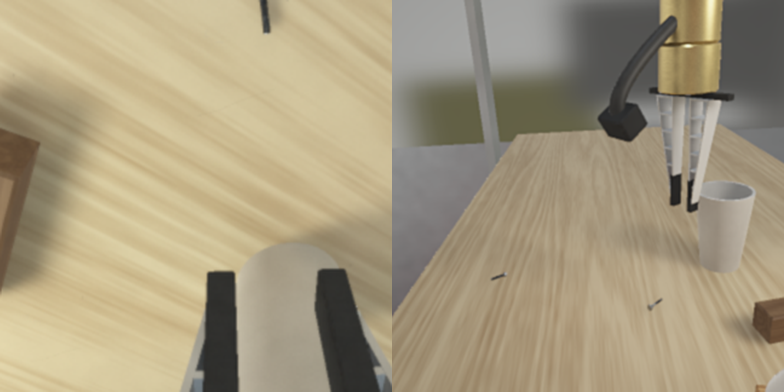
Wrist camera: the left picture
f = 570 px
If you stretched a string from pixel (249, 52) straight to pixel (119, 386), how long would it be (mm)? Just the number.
198
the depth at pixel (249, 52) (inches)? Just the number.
9
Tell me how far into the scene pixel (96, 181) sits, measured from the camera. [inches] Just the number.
10
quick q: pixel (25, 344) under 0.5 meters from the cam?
yes
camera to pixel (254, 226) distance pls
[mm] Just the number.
257
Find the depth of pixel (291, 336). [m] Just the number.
0.20
